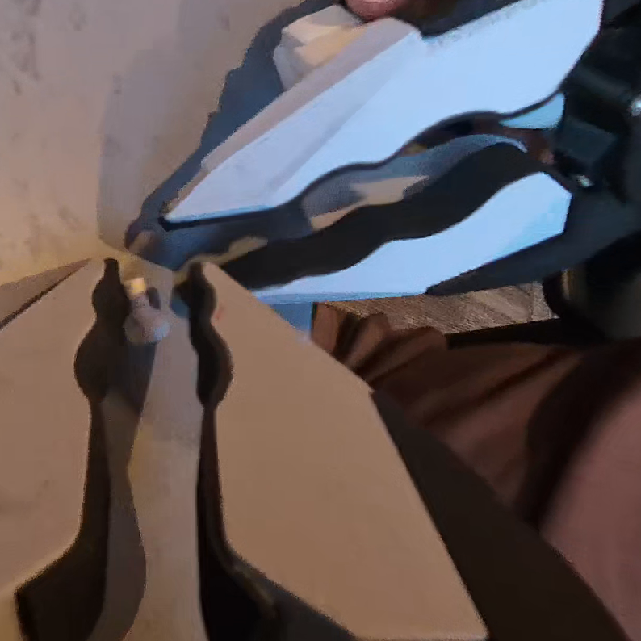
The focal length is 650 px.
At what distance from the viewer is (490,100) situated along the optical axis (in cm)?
15.8

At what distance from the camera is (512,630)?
0.232ft

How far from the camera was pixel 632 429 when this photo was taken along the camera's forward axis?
298mm

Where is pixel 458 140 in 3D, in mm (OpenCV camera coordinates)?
(35, -50, 200)

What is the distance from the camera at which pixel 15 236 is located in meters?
0.128

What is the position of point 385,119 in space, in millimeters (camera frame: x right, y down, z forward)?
(11, -43, 147)

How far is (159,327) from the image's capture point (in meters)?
0.153

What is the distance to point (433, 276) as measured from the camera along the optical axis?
18.4 cm

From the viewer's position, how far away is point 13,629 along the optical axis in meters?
0.061

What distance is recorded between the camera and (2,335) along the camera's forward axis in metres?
0.096

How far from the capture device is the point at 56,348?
96 mm
